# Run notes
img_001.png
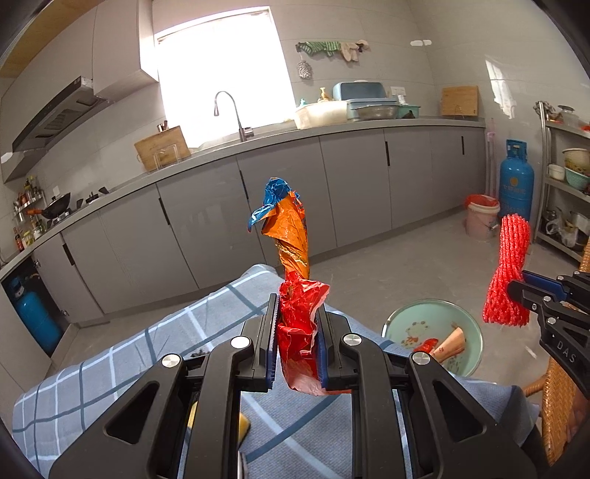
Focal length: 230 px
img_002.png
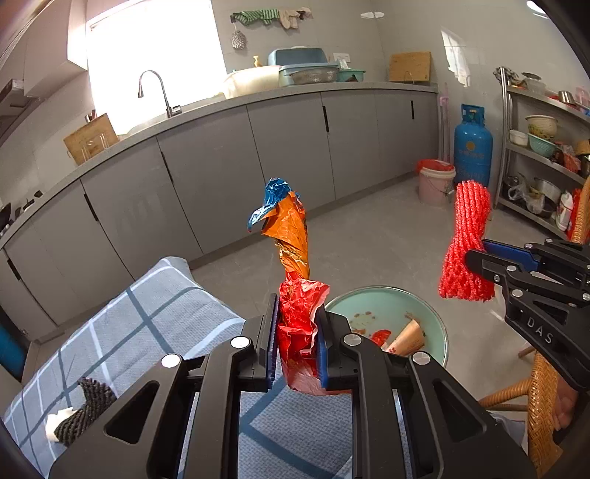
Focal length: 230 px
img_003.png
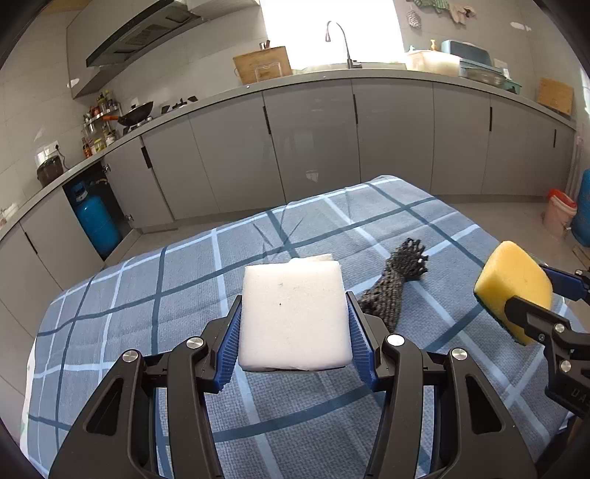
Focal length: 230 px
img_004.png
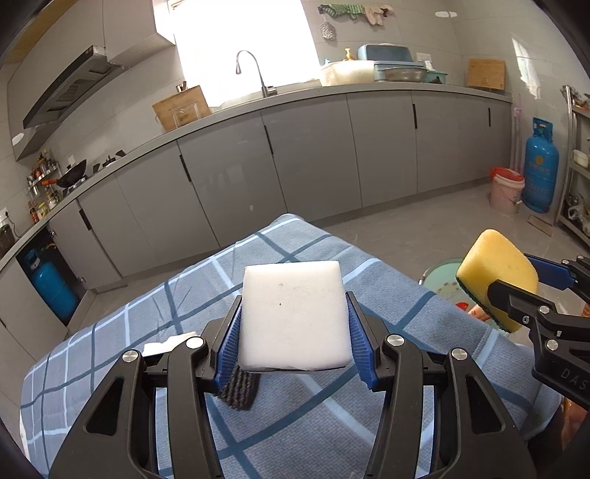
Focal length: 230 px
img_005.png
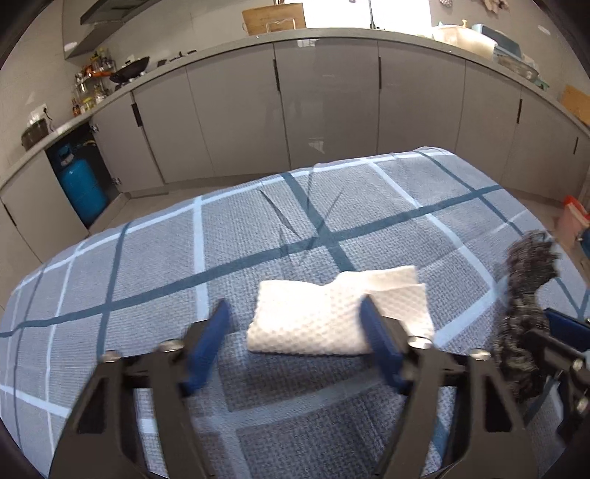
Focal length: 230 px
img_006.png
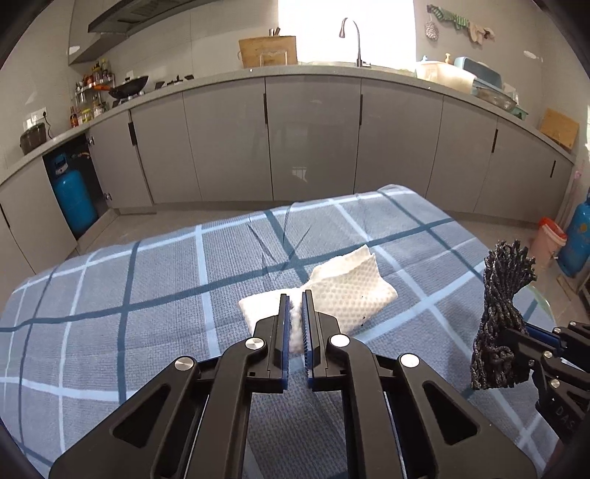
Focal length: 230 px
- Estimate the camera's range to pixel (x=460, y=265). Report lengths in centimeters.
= 23.9
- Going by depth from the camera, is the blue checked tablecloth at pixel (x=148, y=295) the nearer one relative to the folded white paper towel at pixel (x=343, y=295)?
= no
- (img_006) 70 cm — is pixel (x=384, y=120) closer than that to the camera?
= no
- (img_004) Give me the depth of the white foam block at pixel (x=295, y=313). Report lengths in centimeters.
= 10.5
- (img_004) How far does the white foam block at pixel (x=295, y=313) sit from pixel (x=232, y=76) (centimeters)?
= 164.9
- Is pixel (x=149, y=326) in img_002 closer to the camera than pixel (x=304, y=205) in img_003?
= yes
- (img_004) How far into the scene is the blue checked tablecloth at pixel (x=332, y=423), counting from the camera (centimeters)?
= 15.6
